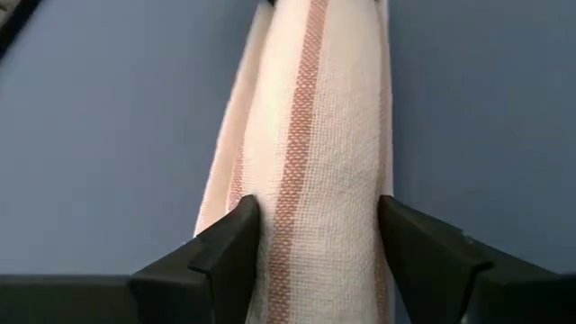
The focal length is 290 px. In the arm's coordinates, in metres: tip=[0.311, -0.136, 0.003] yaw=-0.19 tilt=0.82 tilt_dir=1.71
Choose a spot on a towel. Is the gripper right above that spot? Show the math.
Towel: at (314, 135)
Going straight down, the gripper lands at: (317, 216)
Gap right in the image ≈ 0.004 m
Gap up in the image ≈ 0.024 m
Image right, in the arm's axes = (cos(yaw), sin(yaw)) = (cos(-0.19), sin(-0.19)) = (0.982, -0.189)
Image up, in the arm's axes = (-sin(yaw), cos(yaw)) = (0.189, 0.982)
Move = gap right × image right + gap up × image up = 0.004 × (0.982, -0.189) + 0.024 × (0.189, 0.982) = (0.008, 0.023) m
Goal = tip + move = (0.311, -0.136) + (0.008, 0.023) = (0.319, -0.113) m
Length of the move = √(0.008² + 0.023²) = 0.024 m
Lined up (within 0.02 m)? 0.024 ≥ 0.02, so no
